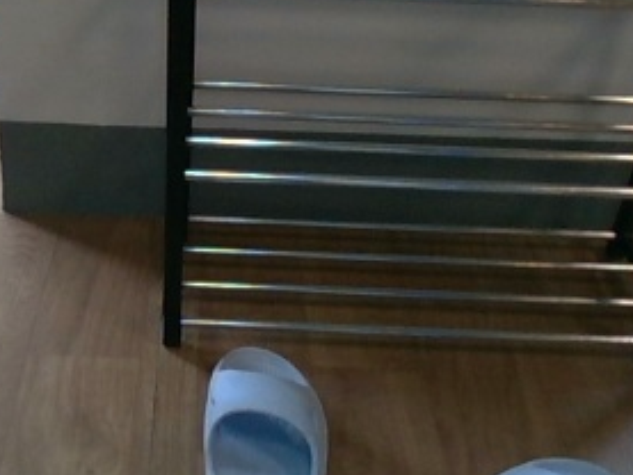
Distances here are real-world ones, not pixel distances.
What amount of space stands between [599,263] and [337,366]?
325 mm

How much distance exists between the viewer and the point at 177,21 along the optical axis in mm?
715

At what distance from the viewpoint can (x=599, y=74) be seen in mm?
1017

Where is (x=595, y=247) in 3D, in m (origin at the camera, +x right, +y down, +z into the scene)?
(0.305, 0.011, 1.066)

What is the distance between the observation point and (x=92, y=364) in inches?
32.12

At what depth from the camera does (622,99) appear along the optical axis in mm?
1033

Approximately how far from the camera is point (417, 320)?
92.3cm

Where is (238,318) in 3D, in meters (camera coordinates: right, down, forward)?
(-0.078, 0.079, 0.896)

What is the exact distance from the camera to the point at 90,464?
72.5cm

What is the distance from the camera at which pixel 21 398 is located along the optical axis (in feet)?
2.533

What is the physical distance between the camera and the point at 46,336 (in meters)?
0.842

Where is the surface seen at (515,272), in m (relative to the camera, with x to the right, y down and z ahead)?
(0.206, 0.037, 1.006)

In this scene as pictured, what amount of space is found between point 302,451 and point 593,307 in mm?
362

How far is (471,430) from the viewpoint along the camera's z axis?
2.659ft

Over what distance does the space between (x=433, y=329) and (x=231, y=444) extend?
0.244m

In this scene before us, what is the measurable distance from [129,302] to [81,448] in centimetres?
19.5
